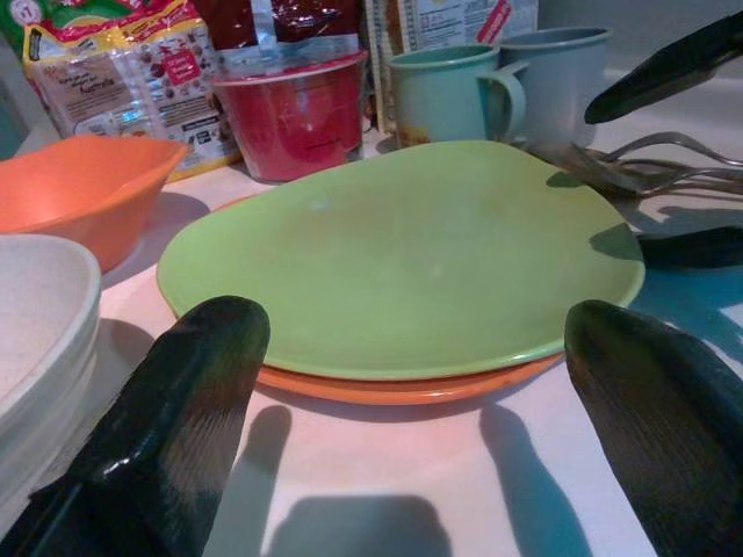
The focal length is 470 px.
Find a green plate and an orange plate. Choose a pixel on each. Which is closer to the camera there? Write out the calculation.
Green plate: pixel (437, 260), depth: about 22.9 cm
Orange plate: pixel (426, 391), depth: about 14.1 cm
Comparison: 14.1 < 22.9
Closer: orange plate
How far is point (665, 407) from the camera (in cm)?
6.8
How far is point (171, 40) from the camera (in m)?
0.384
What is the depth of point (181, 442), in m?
0.063
